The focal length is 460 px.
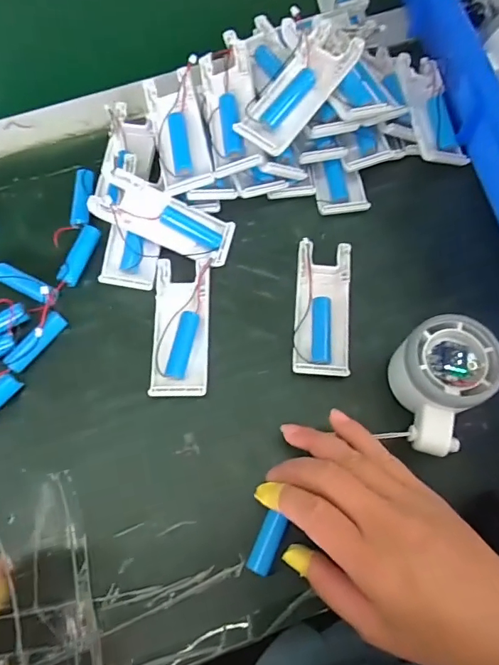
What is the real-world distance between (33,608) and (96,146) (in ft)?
1.130

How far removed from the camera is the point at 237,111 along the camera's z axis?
348 millimetres

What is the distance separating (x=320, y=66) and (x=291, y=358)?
21.6cm

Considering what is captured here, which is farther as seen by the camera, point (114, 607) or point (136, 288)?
point (136, 288)

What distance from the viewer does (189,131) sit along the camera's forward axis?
0.360 metres

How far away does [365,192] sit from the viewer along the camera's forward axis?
1.239ft

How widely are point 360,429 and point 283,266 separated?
0.465 ft

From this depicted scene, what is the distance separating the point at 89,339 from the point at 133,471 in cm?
10.2

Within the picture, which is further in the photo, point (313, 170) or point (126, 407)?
point (313, 170)

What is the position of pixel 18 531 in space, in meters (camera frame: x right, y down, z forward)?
(-0.149, 0.128, 0.296)

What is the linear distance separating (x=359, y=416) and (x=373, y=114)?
22.5 cm

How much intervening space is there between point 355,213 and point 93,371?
239mm

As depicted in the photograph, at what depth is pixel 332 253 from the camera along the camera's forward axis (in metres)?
0.360

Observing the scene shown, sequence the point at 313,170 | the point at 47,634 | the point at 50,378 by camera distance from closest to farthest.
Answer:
1. the point at 47,634
2. the point at 50,378
3. the point at 313,170

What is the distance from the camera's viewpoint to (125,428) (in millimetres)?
317

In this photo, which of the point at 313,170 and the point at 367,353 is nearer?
the point at 367,353

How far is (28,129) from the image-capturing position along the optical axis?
1.321 feet

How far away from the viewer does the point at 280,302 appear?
35.0 cm

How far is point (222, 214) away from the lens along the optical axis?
1.232 feet

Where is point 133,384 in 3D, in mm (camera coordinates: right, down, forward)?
(-82, 37, 324)

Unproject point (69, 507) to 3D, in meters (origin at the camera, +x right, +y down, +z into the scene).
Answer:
(-0.118, 0.115, 0.302)

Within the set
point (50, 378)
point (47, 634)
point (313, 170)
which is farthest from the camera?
point (313, 170)

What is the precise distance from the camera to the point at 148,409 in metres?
0.320
